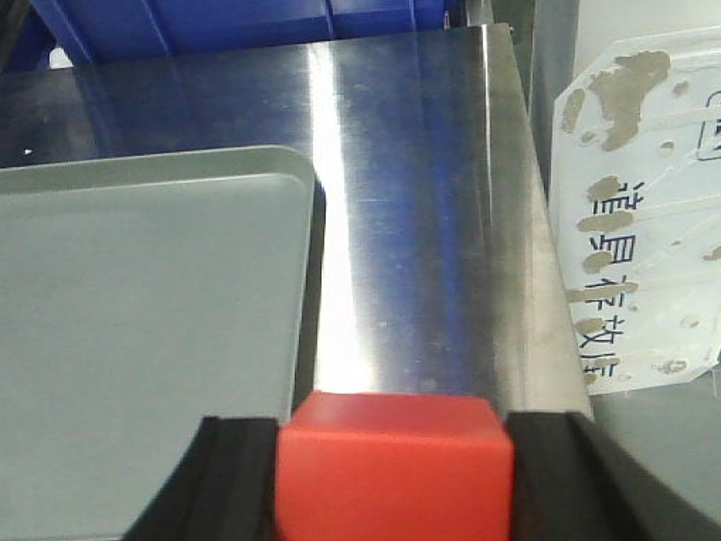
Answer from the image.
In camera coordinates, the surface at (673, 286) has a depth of 101 cm.
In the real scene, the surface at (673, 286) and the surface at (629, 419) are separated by 27 cm, point to point.
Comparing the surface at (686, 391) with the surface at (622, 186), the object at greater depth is the surface at (686, 391).
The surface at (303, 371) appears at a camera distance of 34 cm.
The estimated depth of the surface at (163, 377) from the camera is 35 cm.
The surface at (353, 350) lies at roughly 35 cm from the camera.
